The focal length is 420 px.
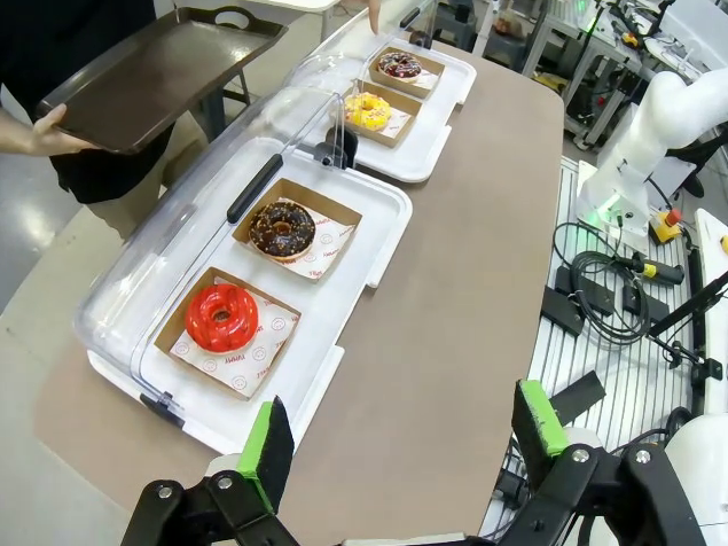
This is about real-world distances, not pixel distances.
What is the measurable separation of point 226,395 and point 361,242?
0.939ft

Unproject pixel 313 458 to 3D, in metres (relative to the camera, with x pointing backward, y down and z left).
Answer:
(-0.457, 0.219, 0.060)

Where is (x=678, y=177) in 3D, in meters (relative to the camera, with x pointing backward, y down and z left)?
(-1.783, -0.535, -1.735)

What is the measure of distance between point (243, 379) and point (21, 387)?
1.413m

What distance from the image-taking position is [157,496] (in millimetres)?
93

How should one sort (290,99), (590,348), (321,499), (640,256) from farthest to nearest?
(640,256), (590,348), (290,99), (321,499)

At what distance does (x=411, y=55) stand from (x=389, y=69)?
0.098m

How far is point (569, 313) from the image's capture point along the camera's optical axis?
76.3 cm

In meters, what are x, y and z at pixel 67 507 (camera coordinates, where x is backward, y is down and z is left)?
(-1.021, 0.826, 1.054)

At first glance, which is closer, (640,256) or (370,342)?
(370,342)

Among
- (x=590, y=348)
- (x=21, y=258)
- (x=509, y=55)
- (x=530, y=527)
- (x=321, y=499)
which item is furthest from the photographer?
(x=509, y=55)

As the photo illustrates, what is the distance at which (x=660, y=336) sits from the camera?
777mm

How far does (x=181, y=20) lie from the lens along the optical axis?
0.559 metres

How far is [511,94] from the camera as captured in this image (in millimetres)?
895

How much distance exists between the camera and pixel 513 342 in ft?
1.870

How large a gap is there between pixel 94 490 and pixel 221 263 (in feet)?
3.938

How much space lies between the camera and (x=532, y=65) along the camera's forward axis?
2070mm

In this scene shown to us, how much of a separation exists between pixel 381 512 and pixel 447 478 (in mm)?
93

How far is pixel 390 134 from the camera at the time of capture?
745mm

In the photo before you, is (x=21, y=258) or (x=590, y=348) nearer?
(x=590, y=348)

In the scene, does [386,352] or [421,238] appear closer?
[386,352]

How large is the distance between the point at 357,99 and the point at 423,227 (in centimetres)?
29.1

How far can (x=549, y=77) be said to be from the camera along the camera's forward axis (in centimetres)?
232.7
